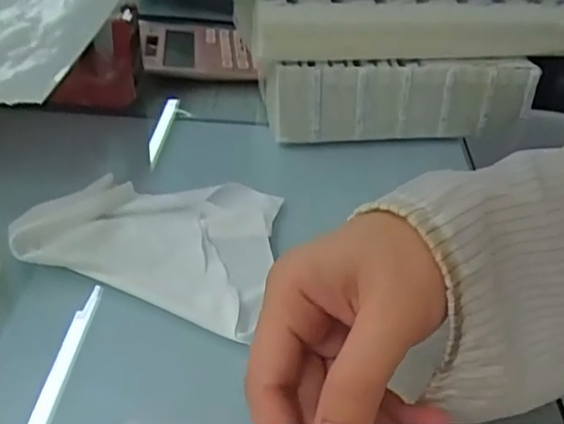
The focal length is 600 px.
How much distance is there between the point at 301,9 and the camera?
0.447 m

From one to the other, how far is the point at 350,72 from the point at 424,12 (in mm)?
72

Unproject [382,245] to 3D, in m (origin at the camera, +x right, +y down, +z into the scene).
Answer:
(0.038, 0.013, 0.226)

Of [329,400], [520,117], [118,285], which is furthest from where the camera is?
[520,117]

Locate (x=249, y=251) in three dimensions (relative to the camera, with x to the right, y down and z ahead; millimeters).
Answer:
(-21, 25, 382)

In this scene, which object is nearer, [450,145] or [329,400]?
[329,400]

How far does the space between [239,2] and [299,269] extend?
0.294 m

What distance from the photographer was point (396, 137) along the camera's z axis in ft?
1.653

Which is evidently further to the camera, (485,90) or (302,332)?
(485,90)

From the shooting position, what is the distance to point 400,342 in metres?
0.210

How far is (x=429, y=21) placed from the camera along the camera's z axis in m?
0.454

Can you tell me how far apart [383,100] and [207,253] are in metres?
0.198

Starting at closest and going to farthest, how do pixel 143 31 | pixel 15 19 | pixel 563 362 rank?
pixel 563 362 → pixel 15 19 → pixel 143 31

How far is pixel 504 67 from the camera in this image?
483mm

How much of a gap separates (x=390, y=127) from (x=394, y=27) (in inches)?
3.23

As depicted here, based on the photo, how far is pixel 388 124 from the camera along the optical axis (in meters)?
0.493

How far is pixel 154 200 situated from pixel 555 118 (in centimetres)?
74.3

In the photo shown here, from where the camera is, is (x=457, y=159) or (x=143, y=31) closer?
(x=457, y=159)

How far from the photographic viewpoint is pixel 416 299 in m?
0.214

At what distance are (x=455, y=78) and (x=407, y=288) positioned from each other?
0.309m

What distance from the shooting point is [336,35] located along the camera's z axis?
0.460 m

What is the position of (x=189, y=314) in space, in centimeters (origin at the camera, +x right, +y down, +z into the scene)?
(-5.2, 5.7, 34.2)

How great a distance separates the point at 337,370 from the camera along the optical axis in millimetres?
208
